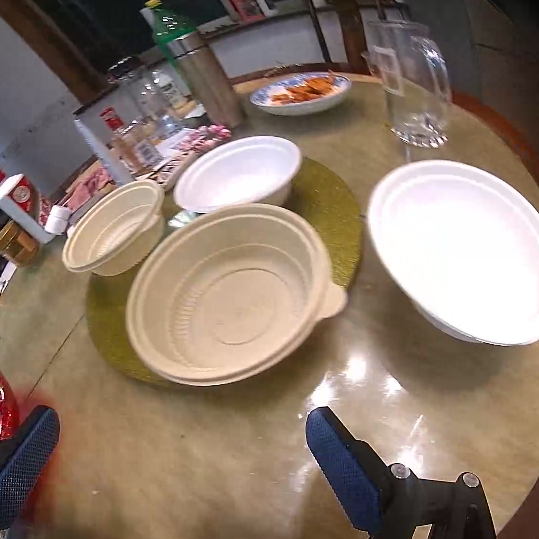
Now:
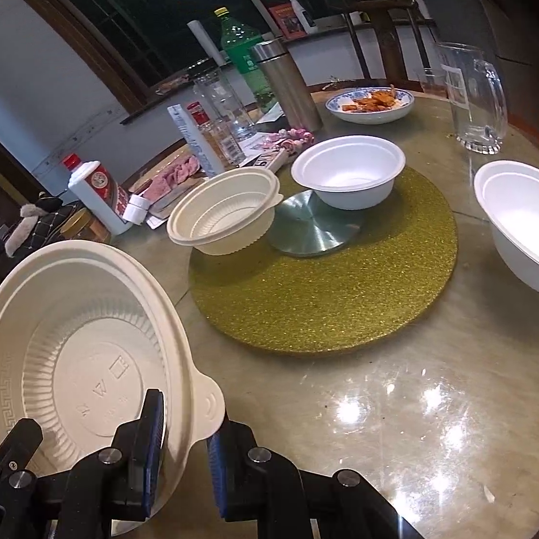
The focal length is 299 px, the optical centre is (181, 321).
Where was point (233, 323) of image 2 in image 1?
[111, 348]
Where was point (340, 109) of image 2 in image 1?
[268, 99]
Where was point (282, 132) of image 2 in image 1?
[202, 129]
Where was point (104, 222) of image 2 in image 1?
[31, 232]
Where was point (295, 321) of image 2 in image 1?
hidden
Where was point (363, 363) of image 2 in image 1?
[224, 398]
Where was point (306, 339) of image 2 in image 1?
hidden
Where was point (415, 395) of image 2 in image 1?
[275, 438]
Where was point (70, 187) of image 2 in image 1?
out of view
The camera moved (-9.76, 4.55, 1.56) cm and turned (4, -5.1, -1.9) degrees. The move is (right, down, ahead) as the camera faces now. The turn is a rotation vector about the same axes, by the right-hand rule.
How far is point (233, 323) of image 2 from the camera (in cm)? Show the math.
Match in image 1: (111, 348)
Lens distortion: small
Corrected for the turn = (111, 348) rotated by (-4, 5.1, 1.9) degrees = (137, 367)
Disparity in x = 137 - 233 = -96 px
Pixels from centre = 137 - 181 = -44 px
Depth = (focal length * move right - pixels from centre * move ahead) / disparity = (299 * (-9.76) - (-44) * 1.56) / (-96) = (-2918.24 - (-68.64)) / (-96) = -2849.6 / (-96) = 29.7 cm
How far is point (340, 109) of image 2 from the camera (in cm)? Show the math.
Match in image 1: (268, 99)
Lens distortion: too large to triangulate
Depth by eye ~ 40.6 cm
